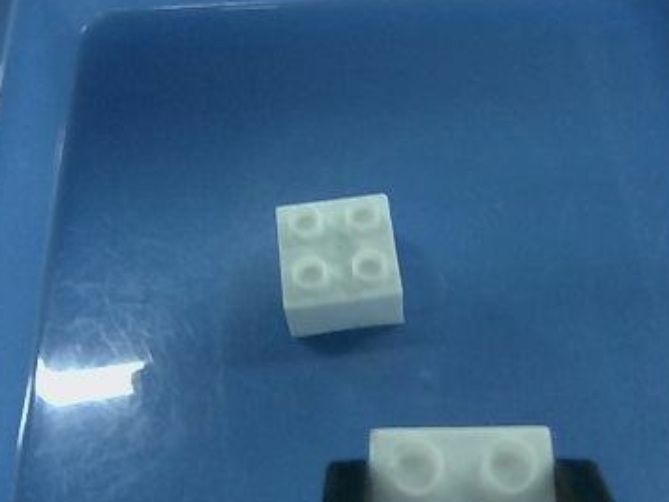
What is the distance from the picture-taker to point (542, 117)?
0.914 ft

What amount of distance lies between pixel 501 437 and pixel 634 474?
93 mm

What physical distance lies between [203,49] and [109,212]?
6.8 cm

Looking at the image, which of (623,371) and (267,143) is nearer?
(623,371)

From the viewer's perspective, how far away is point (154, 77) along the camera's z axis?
0.296 m

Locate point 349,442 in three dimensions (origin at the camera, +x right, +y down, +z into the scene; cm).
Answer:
(0.4, 5.1, 23.3)

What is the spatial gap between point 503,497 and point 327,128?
162 millimetres

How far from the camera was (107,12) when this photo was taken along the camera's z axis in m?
0.308

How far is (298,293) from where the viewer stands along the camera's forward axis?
23.4 cm

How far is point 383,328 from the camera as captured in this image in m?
0.248

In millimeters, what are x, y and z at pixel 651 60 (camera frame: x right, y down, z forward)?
(108, -65, 286)

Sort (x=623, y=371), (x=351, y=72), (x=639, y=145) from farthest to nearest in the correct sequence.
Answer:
(x=351, y=72), (x=639, y=145), (x=623, y=371)

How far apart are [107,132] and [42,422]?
96mm

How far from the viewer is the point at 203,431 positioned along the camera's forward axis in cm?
23.8

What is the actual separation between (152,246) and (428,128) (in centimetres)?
9.4

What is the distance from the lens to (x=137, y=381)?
9.69 inches

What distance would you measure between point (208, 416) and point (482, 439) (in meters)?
0.108

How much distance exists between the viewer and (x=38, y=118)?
279mm

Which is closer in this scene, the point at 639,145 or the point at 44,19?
the point at 639,145

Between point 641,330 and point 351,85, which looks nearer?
point 641,330

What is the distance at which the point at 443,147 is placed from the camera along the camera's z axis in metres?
0.276

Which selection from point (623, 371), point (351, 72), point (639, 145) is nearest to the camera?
point (623, 371)

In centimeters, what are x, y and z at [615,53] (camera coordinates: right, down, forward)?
(9.7, -6.8, 28.9)
